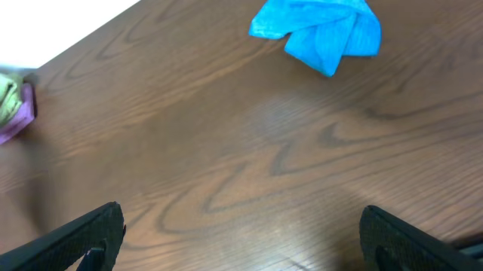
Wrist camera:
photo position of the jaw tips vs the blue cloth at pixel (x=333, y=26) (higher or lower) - lower
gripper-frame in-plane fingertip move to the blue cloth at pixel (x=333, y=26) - right 15.4 cm and up 6.6 cm
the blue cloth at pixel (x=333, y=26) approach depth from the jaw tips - 37.4 cm
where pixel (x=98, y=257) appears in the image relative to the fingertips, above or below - below
